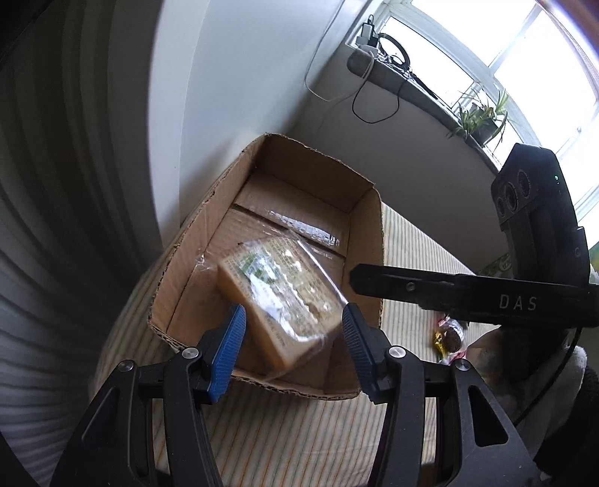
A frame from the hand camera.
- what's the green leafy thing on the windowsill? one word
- plant
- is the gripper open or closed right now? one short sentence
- the gripper is open.
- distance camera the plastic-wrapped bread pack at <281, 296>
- 184 millimeters
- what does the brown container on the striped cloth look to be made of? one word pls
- cardboard
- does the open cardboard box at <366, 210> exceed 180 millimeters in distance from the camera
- Yes
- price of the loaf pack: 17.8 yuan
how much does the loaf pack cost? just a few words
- 17.8 yuan
